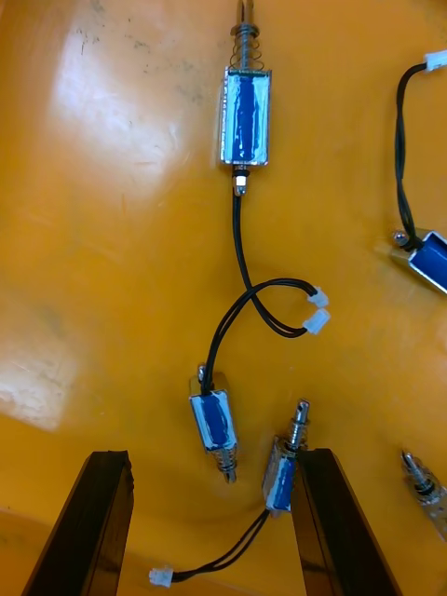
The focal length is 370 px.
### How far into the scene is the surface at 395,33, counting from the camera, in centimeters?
12.8 centimeters

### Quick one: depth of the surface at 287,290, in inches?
5.9 inches

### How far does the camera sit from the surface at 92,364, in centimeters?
15.2 centimeters

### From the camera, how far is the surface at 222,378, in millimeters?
157 millimeters

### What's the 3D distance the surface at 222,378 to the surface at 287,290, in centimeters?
4.7 centimeters

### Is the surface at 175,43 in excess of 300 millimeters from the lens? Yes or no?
no

